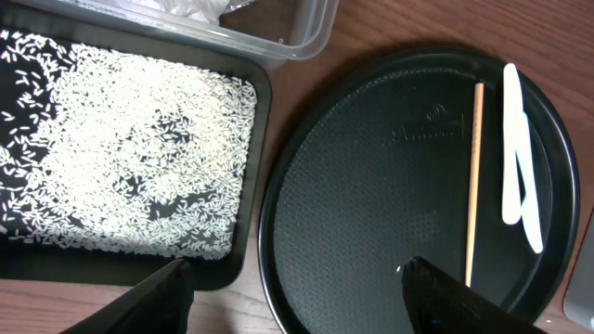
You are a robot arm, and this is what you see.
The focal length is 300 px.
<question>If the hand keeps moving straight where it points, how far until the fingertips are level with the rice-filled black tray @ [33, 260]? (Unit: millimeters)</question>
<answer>110 millimetres more.</answer>
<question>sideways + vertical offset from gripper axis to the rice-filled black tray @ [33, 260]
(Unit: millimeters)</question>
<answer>Move the gripper 212 millimetres to the left and 99 millimetres down.</answer>
